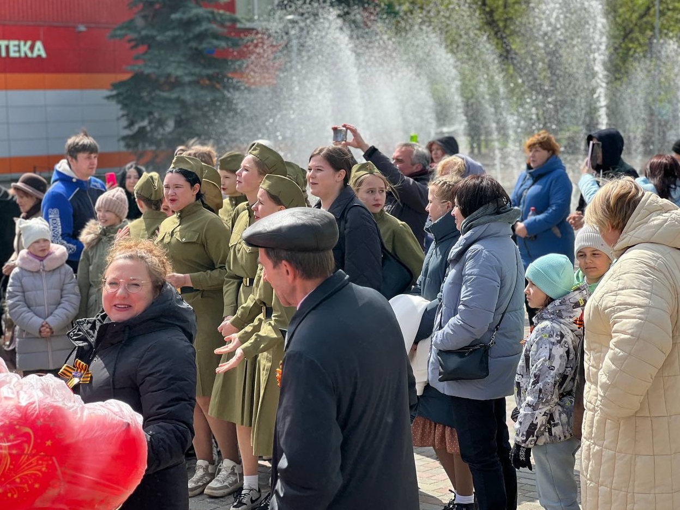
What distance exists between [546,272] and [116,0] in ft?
92.4

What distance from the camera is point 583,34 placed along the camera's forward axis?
29406mm

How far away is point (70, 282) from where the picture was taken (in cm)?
701

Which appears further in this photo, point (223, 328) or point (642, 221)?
point (223, 328)

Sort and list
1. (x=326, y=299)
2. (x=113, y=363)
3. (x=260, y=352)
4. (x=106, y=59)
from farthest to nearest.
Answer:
(x=106, y=59) → (x=260, y=352) → (x=113, y=363) → (x=326, y=299)

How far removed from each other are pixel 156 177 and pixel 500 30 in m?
32.0

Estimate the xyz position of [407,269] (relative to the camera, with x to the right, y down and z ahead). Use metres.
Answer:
(0.43, 0.09, 5.51)

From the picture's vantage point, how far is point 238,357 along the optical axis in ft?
13.1

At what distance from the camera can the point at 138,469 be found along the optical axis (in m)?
2.63

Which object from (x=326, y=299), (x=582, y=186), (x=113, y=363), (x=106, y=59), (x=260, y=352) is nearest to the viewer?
(x=326, y=299)

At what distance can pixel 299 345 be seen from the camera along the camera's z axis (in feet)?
8.05

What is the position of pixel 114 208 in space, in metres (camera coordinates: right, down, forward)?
(-1.84, -0.38, 6.99)

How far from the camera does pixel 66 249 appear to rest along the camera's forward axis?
779 cm

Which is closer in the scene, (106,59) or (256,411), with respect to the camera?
(256,411)

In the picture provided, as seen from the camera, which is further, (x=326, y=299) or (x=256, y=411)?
(x=256, y=411)

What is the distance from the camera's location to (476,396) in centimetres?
453

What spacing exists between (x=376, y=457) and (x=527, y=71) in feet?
98.9

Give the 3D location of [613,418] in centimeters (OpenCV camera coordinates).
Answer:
(110, 66, 345)

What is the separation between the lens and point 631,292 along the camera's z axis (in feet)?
11.0

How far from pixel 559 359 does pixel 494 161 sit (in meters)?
22.0

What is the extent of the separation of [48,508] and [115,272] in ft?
4.10

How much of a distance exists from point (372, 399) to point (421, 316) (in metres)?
2.32

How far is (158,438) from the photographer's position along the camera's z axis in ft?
10.2
